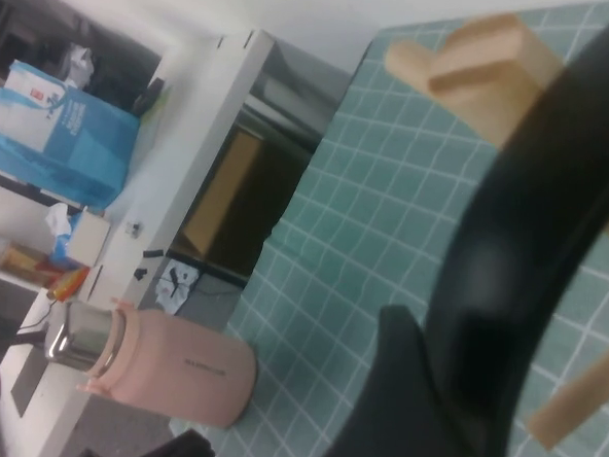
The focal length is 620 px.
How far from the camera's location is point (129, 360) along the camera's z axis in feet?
2.058

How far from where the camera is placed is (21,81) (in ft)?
4.047

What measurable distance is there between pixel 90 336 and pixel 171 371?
0.292ft

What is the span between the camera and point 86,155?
4.212ft

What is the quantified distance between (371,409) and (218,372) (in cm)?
62.3

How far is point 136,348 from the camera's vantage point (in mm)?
634

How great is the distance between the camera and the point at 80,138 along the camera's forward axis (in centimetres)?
128.3

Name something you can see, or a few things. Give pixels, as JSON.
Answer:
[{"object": "band", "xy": [540, 236]}]

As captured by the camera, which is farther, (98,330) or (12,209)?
(12,209)

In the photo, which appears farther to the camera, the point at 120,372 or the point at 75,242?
the point at 75,242

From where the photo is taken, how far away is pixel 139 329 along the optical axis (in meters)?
0.645

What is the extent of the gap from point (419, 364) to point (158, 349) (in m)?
0.586

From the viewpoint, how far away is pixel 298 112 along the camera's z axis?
1251 millimetres

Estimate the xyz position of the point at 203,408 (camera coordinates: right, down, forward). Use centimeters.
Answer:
(-10.9, 19.4, 67.3)

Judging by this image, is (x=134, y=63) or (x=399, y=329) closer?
(x=399, y=329)

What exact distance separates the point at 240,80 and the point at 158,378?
21.75 inches

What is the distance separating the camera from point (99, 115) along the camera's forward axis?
1317 mm

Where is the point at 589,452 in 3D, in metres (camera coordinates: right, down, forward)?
(0.172, 0.135, 0.376)
